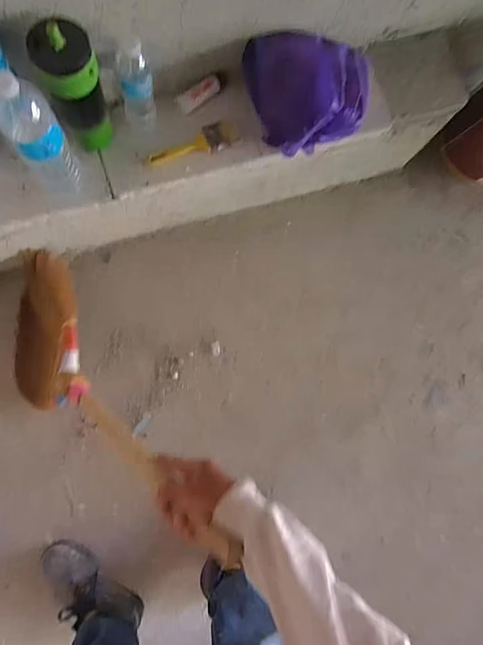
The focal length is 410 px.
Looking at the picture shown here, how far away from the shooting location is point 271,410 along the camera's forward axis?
1.05 meters

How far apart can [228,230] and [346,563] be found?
896 mm

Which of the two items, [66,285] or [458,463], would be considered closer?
[66,285]

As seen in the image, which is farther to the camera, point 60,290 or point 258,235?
point 258,235

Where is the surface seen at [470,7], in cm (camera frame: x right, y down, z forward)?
(47.4, -65.0, 84.4)

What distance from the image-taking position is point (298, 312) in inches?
42.96

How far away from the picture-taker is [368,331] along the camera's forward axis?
1.10m

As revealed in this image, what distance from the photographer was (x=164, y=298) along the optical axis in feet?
3.41

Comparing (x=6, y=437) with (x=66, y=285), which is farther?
(x=6, y=437)

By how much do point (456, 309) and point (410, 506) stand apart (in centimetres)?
55.4

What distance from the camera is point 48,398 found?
36.03 inches

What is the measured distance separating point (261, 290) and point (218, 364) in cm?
22.3

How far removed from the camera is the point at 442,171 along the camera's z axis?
1.17 m

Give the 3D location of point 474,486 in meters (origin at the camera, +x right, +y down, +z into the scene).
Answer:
(0.624, 0.438, 1.092)

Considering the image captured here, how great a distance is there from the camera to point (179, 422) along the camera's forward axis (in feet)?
3.29

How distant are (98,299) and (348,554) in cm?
89.1

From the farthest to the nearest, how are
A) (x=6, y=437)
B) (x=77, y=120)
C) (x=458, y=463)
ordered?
(x=458, y=463) → (x=6, y=437) → (x=77, y=120)

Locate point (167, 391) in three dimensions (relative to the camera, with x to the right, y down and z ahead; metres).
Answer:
(-0.181, 0.168, 1.004)

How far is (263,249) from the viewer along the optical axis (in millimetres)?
1077

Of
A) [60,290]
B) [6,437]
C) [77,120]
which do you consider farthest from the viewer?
[6,437]

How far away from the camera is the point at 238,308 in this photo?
1.05 metres

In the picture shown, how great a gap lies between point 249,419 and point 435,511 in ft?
1.79

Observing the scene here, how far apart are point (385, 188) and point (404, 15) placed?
40.8 cm
